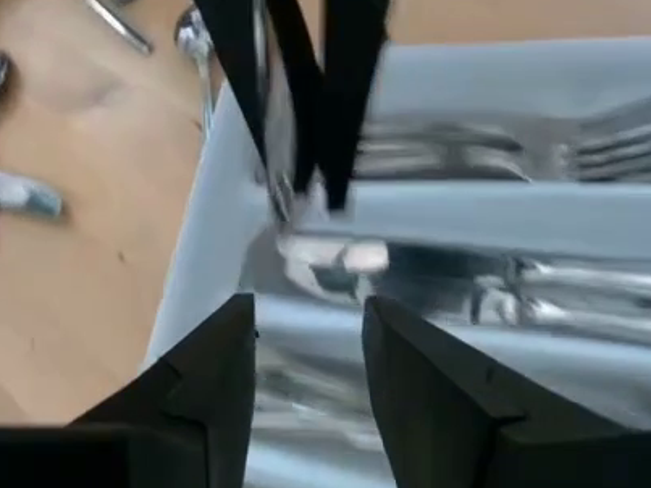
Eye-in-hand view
The estimated depth of the spot at pixel (393, 225) from the camera is twenty-five centimetres.
The spot at pixel (172, 202) and the spot at pixel (209, 372) differ in depth, and the closer of them is the spot at pixel (209, 372).
The spot at pixel (443, 335) lies at roughly eight centimetres from the camera.
Looking through the camera, the spot at pixel (540, 91) is about twenty-four centimetres away.
The 3D distance between the spot at pixel (443, 335) and the spot at pixel (209, 372) comes to four centimetres.
Looking through the camera, the spot at pixel (44, 204) is about thirty-one centimetres away.
The segment joining the spot at pixel (540, 91) and the spot at pixel (433, 83) has a length of five centimetres.
